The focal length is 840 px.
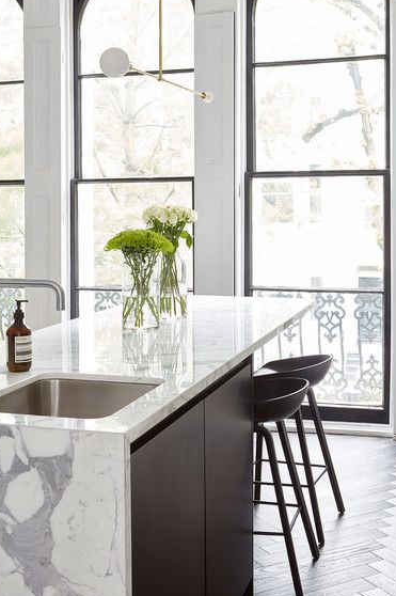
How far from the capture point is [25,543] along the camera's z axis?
6.04 feet

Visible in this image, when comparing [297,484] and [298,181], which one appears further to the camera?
[298,181]

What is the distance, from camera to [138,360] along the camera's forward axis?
2.64 metres

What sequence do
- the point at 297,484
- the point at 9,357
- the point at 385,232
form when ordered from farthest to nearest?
1. the point at 385,232
2. the point at 297,484
3. the point at 9,357

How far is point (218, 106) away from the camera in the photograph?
5654 millimetres

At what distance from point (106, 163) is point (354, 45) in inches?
75.4

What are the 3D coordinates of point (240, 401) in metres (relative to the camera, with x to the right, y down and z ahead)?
(0.15, 0.36, 2.91)

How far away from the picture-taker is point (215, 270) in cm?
575

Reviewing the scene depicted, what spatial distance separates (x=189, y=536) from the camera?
2.32 meters

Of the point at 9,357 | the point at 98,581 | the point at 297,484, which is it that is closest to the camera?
the point at 98,581

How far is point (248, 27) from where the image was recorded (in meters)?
5.82

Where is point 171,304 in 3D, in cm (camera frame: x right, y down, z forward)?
(-12, 3, 366)

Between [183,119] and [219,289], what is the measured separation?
1.23 meters

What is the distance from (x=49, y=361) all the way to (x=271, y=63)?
3.76m

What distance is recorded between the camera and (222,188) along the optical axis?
224 inches

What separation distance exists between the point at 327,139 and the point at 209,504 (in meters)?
3.66

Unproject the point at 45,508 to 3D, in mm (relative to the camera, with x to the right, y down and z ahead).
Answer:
(-335, 462, 1825)

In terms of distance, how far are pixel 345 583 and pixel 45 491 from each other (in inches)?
73.3

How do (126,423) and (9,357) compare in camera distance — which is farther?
(9,357)

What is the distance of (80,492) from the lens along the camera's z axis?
1.79 meters

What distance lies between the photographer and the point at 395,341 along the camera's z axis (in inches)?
212

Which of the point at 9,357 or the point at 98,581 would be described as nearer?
the point at 98,581

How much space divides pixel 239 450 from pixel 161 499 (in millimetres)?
885
